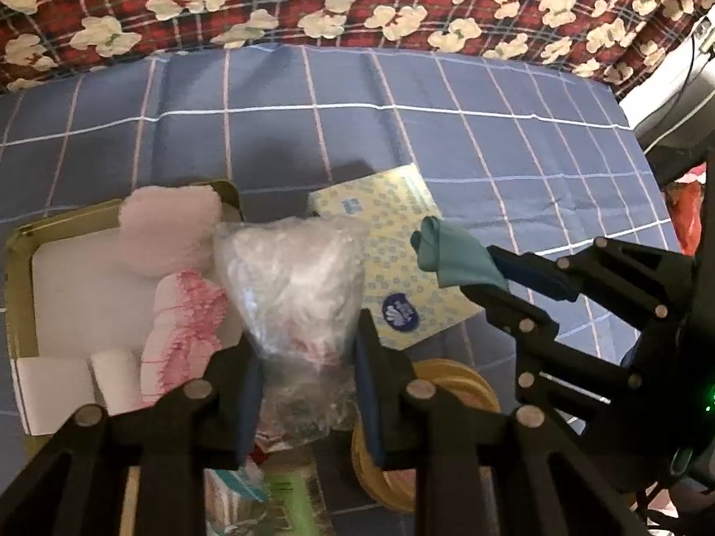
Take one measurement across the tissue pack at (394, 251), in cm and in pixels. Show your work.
True size ≈ 12.7 cm
Edge pixels: (359, 178), (434, 334)
Apparent size = sqrt((434 - 359)^2 + (334 - 178)^2) = 173 px
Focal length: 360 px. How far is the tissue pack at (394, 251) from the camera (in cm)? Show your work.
Depth = focal length * true size / apparent size = 360 * 12.7 / 173 = 26.4 cm
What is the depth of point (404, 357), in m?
0.092
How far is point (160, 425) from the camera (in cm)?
6.4
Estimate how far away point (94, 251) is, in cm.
26.4
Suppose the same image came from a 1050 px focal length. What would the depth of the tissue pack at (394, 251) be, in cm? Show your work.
Depth = focal length * true size / apparent size = 1050 * 12.7 / 173 = 77.1 cm
